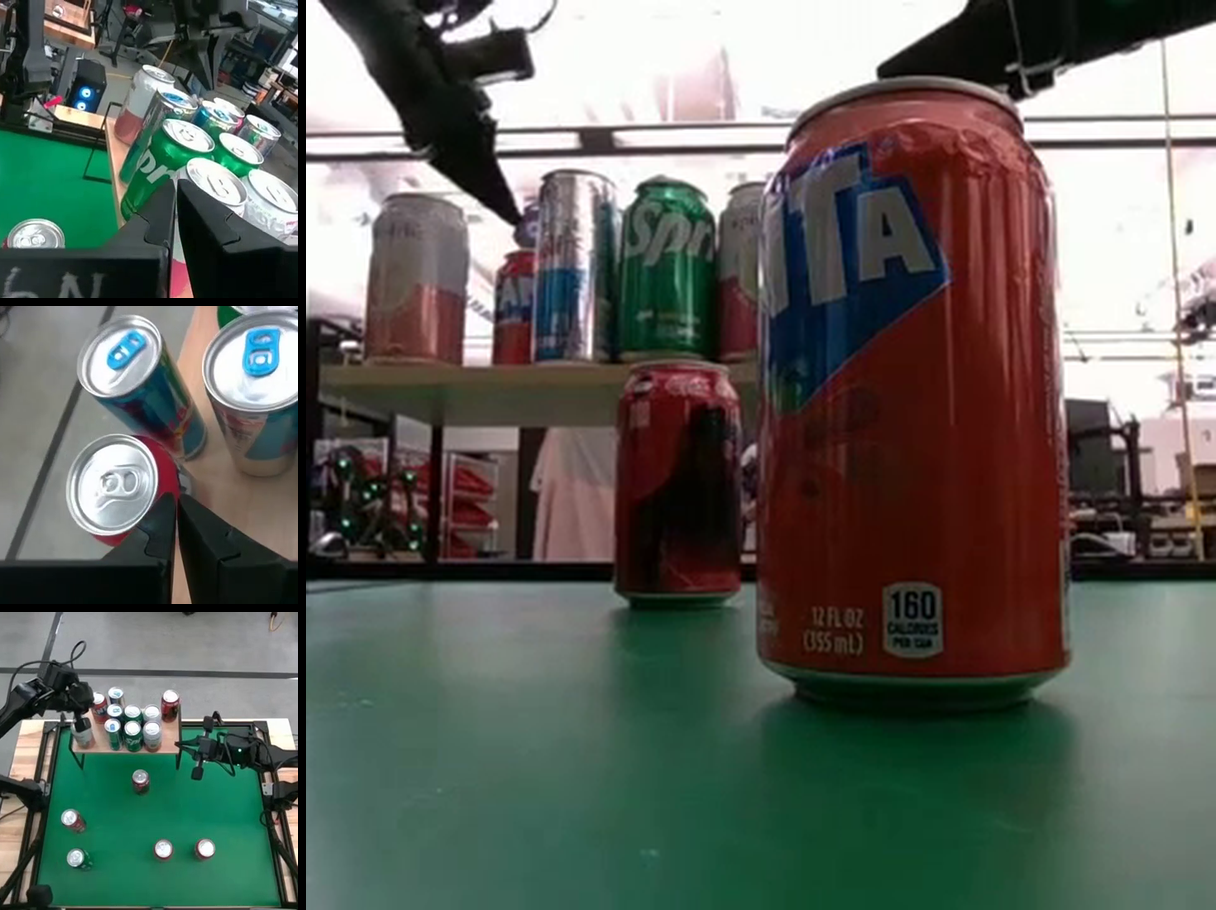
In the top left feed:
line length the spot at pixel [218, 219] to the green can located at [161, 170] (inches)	7.2
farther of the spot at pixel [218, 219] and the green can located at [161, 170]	green can located at [161, 170]
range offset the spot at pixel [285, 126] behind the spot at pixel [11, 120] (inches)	103.9
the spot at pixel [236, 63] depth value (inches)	217.6
